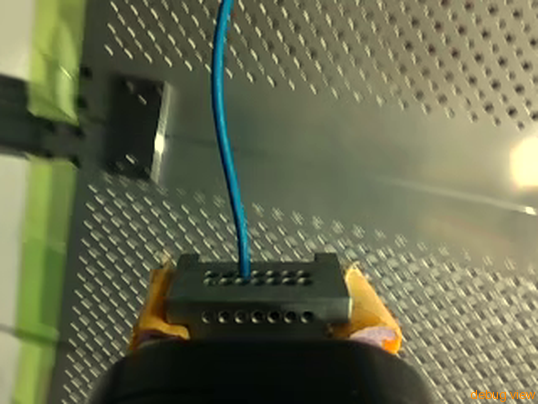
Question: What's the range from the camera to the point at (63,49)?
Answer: The camera is 487mm from the point at (63,49).

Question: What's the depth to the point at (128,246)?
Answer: Its depth is about 520mm.

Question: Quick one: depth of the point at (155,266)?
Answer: Depth: 521mm.

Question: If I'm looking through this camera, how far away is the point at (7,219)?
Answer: It's roughly 534mm from the lens.

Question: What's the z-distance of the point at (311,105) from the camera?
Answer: Looks like 470mm.

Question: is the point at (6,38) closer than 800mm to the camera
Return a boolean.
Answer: true

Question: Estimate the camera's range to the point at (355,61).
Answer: I'd say 460mm.

